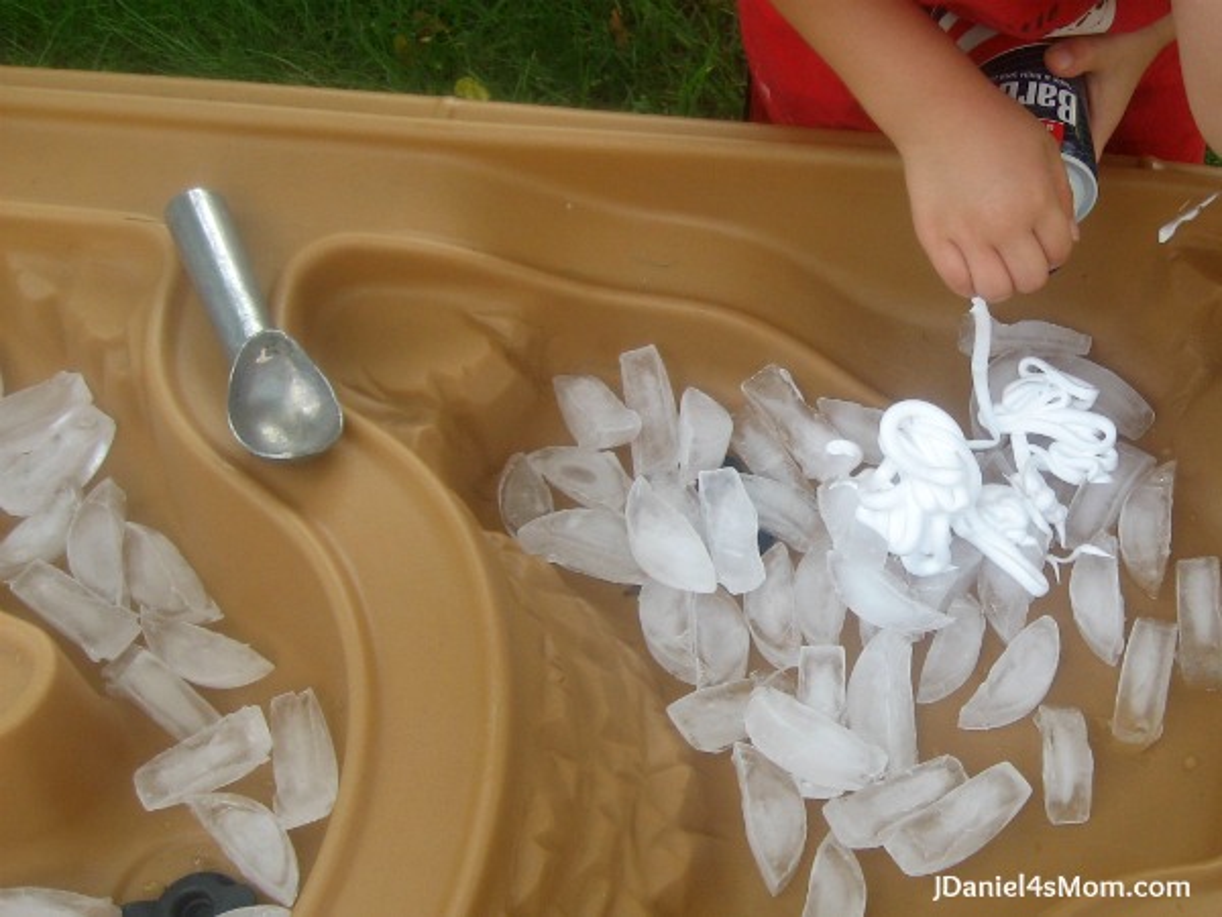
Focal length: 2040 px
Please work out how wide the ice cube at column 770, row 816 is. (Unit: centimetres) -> 3 cm
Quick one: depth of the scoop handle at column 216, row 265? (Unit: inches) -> 44 in
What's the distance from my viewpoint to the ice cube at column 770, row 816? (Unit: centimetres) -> 112 cm
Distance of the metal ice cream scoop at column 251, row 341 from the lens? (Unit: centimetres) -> 109 cm
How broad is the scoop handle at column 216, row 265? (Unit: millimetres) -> 31 mm
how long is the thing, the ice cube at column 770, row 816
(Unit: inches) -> 3 in
